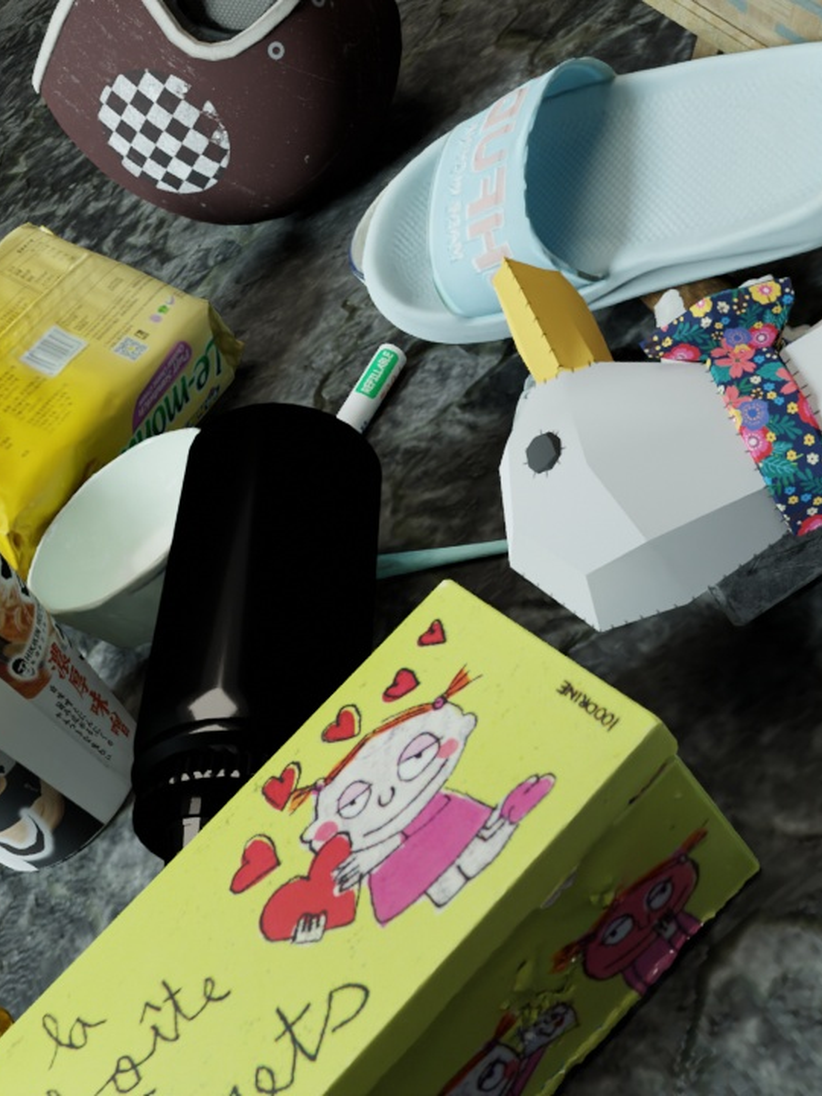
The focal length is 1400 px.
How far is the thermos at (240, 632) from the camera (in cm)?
54.7
